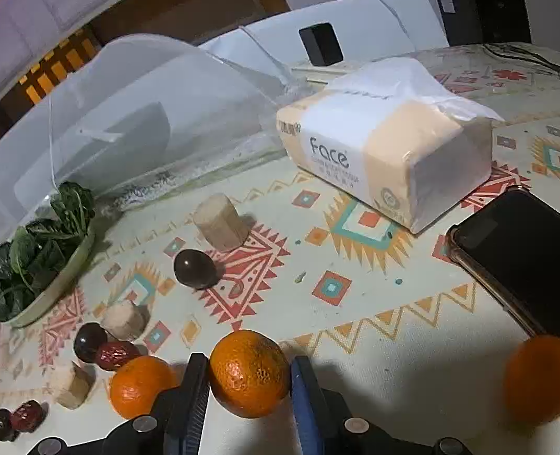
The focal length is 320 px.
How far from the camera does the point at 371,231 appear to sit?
0.19 meters

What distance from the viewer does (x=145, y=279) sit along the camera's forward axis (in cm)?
23.8

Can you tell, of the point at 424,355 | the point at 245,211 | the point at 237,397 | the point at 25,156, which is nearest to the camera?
the point at 237,397

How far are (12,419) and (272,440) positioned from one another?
0.673ft

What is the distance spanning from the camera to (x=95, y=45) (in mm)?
1094

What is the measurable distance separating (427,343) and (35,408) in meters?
0.26

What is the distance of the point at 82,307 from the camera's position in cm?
24.2

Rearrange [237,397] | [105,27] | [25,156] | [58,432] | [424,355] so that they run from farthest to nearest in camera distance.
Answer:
[105,27] → [25,156] → [58,432] → [424,355] → [237,397]

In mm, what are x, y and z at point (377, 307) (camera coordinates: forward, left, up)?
(152, -49, -38)

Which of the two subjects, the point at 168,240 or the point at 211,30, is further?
the point at 211,30

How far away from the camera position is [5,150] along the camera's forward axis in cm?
39.2

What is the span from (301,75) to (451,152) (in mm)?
404

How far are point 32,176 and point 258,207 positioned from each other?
43.0 centimetres

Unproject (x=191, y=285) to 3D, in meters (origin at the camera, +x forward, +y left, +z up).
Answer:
(0.198, 0.057, -0.037)

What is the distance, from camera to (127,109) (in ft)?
1.09

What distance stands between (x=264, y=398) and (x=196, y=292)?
116mm

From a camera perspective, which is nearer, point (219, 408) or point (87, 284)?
point (219, 408)

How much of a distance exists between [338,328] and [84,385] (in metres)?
0.17

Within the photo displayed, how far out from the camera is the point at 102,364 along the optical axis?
163 millimetres

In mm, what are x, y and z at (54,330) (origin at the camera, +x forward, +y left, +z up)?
(232, 209, -89)

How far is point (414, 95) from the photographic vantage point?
0.556 feet

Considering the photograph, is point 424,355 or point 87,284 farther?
point 87,284

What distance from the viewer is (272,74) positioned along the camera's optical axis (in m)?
0.72
